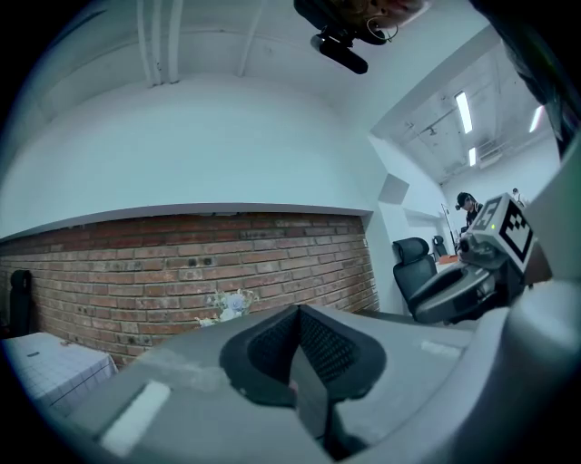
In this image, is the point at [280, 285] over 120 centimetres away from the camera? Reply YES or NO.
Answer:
NO
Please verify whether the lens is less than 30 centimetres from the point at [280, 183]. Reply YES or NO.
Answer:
NO
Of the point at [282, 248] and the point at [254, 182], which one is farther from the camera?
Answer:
the point at [282, 248]
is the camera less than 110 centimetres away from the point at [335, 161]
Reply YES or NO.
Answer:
YES
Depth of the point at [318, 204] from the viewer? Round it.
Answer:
71 centimetres
